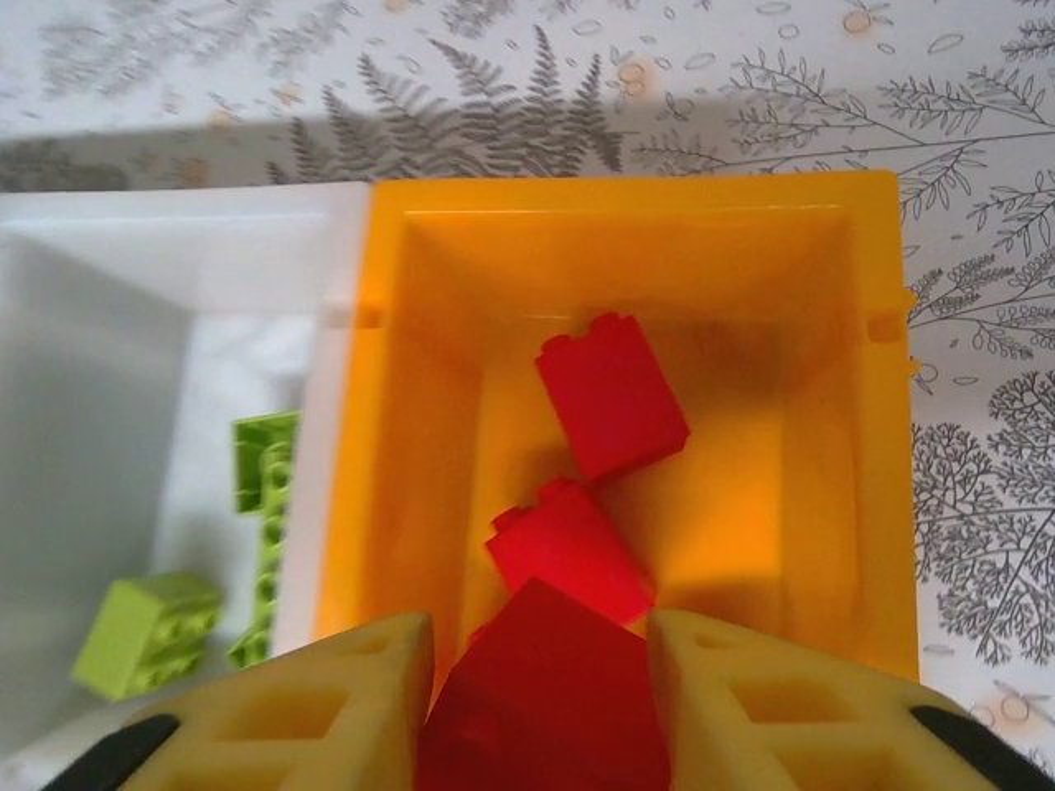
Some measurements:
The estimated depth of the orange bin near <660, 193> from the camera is 143 mm.
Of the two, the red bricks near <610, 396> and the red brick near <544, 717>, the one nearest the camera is the red brick.
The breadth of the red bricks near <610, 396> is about 31 mm.
